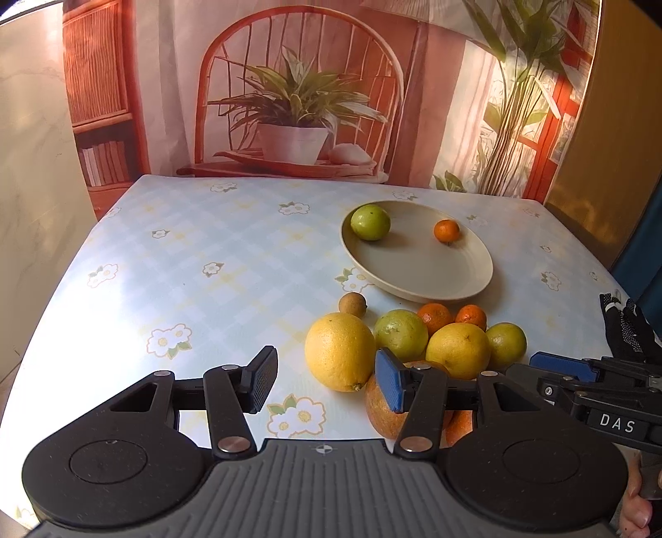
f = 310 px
<question>For a grab at the centre of this view, which way would the grab be too far relative to the small orange near 472,314, right or left?
A: right
B: left</question>
<answer>B</answer>
<question>If some code reports x(the green fruit near 371,223) < x(the small orange near 472,314) for this photo, which way across the image, left or right, does its x-axis run?
A: right
B: left</question>
<answer>A</answer>
